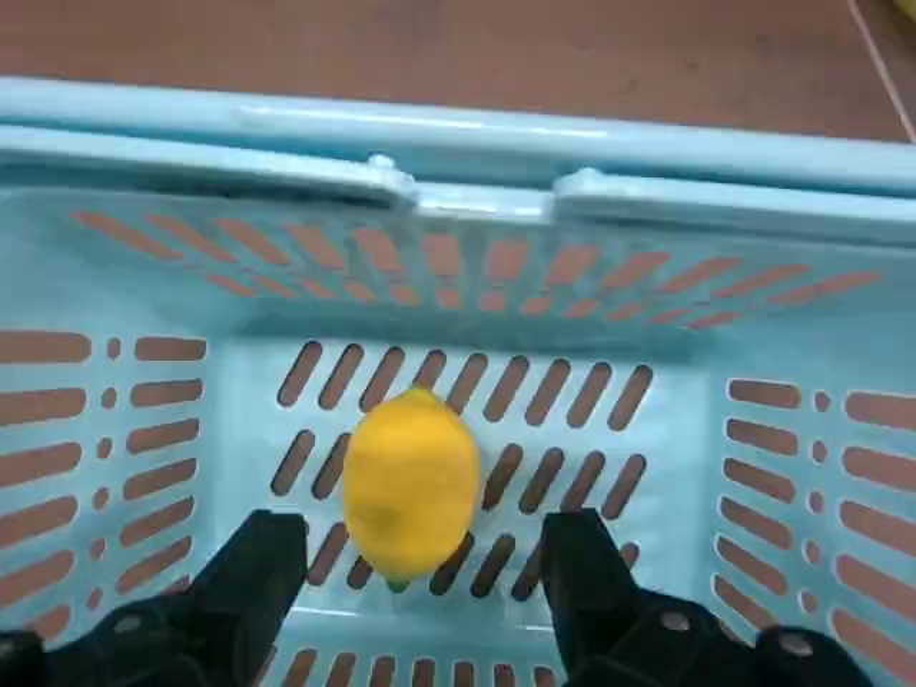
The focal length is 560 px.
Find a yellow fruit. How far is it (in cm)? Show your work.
Location: (410, 481)
Endpoints: (349, 538), (469, 431)
Span in the image = sqrt((469 - 349)^2 + (538 - 431)^2) = 161 px
Physical span ≈ 7.1 cm
Depth = focal length * physical span / span in the image = 560 * 7.1 / 161 = 24.7 cm
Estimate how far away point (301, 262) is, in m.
0.19
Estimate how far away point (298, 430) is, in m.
0.29
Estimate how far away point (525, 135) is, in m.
0.11
